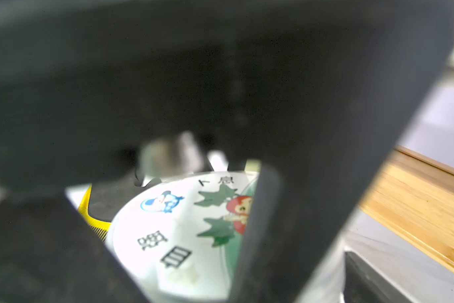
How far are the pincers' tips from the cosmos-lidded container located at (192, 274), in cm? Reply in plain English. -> The gap is 3 centimeters.
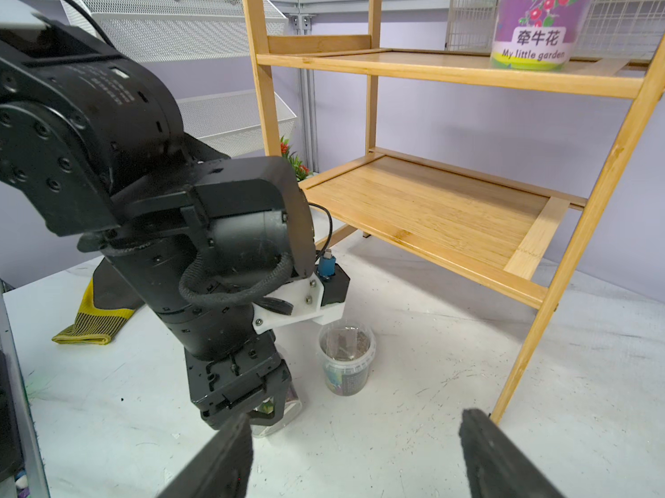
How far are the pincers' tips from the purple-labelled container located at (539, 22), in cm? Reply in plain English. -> The gap is 25 centimeters.
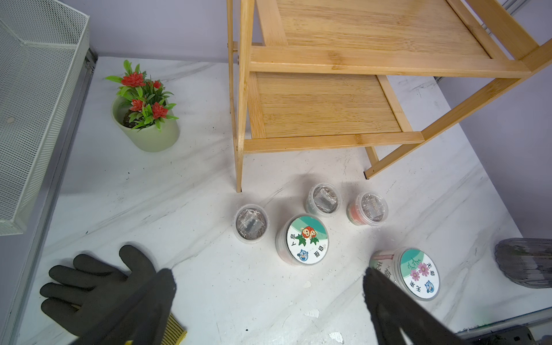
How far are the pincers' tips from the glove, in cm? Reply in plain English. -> The gap is 39 centimeters.
